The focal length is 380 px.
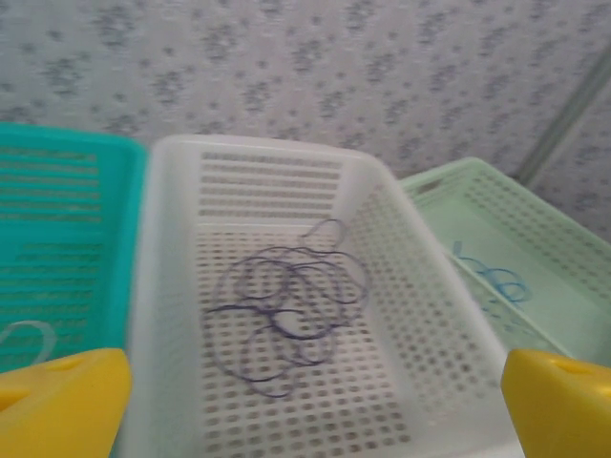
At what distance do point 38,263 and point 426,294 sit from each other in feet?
1.212

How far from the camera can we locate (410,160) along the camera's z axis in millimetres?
697

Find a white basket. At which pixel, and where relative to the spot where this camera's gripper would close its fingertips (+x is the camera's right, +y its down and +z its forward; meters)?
[167,286], offset (-0.110, 0.009, 0.193)

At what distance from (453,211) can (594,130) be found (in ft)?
1.125

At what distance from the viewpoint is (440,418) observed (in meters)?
0.315

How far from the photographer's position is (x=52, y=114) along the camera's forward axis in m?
0.458

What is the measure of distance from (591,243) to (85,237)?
0.630 m

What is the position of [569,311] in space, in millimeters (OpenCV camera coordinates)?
(351, 111, 501)

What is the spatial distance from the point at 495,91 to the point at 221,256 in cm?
54.6

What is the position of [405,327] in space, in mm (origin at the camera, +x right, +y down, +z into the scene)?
(94, 97, 368)

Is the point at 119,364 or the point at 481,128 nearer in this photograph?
the point at 119,364

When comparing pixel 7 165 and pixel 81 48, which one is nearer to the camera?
pixel 7 165

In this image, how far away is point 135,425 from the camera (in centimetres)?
18.8

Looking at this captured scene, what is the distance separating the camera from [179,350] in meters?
0.291

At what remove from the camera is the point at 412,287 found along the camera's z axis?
0.369 m

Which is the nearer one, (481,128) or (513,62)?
(513,62)

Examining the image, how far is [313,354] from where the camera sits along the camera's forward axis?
0.356 m

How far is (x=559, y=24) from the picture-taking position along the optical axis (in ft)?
1.920
